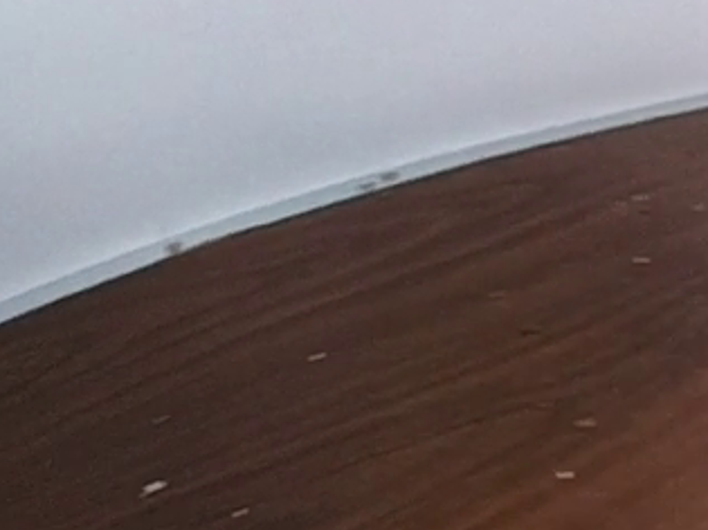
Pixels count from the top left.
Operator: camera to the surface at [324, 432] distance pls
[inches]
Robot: 18.0 in
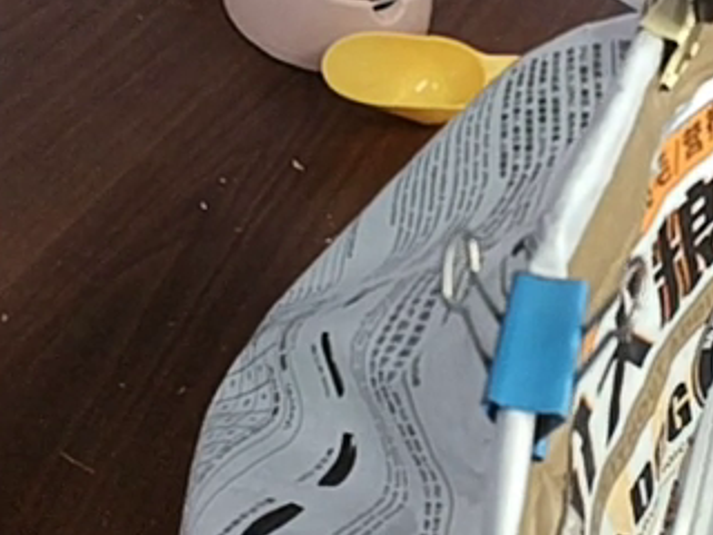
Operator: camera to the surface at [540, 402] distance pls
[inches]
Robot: 4.0 in
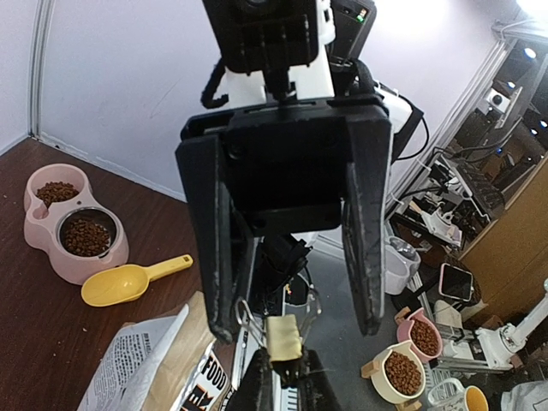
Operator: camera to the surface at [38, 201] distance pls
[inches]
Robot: 16.2 in
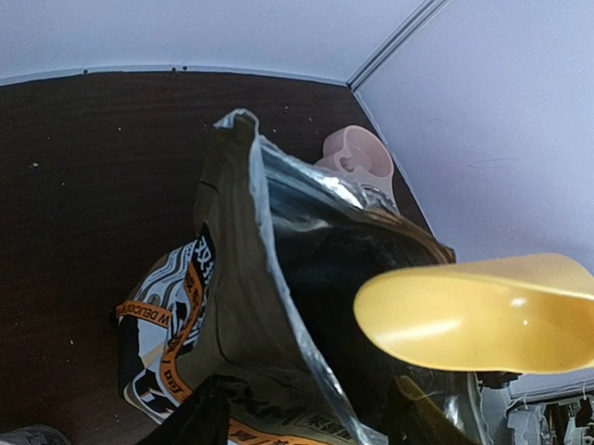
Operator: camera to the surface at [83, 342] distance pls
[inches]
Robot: 10.6 in
